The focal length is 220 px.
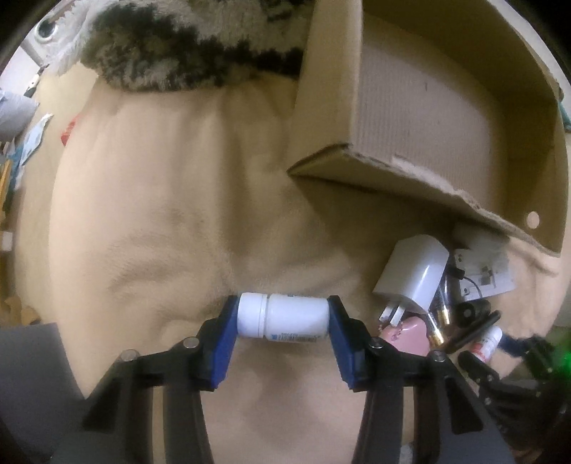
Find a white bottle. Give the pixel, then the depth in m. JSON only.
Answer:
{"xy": [286, 319], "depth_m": 0.100}

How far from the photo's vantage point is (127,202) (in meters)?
0.13

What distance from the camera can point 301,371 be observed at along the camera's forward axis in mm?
119

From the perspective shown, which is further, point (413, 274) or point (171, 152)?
point (171, 152)

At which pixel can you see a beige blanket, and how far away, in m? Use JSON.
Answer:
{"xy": [161, 214], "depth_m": 0.129}

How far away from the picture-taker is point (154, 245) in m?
0.13

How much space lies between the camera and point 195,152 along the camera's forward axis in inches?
5.34

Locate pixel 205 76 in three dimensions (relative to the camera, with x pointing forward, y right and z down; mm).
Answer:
(124, -58, -125)

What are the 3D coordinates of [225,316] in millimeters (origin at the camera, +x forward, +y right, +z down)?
(93, -26, 33)

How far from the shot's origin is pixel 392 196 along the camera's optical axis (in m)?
0.14

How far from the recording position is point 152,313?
119mm

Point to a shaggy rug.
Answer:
(178, 46)

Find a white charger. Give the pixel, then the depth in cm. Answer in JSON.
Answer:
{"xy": [414, 275], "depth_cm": 11.2}

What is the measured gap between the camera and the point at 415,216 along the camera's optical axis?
139mm

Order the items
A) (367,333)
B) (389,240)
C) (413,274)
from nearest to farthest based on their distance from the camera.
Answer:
(367,333), (413,274), (389,240)

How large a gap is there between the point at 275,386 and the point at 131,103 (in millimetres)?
259

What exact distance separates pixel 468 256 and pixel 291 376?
0.17 meters

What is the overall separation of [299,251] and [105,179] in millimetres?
166

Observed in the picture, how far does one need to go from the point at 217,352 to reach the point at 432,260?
126 mm

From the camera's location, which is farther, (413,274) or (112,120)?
(112,120)

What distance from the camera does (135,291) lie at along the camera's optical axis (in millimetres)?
121
